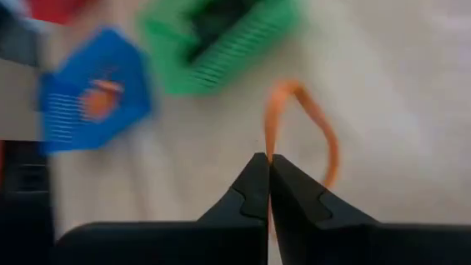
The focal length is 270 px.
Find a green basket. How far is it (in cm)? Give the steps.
Pixel: (196, 71)
Edges: (140, 30), (288, 30)
Span in the image = 288 - 140 = 148 px
Actual span ≈ 15.3 cm
Distance from the camera = focal length · actual span / span in the image = 270 · 15.3 / 148 = 27.9 cm
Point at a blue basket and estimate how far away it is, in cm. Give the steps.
Pixel: (67, 84)
Edges: (42, 129), (141, 60)
Span in the image = √((141 - 42)² + (129 - 60)²) = 121 px
Actual span ≈ 15.7 cm
Distance from the camera = focal length · actual span / span in the image = 270 · 15.7 / 121 = 35.0 cm
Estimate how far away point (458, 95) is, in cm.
18.5
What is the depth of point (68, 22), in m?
0.460
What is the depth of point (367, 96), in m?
0.214
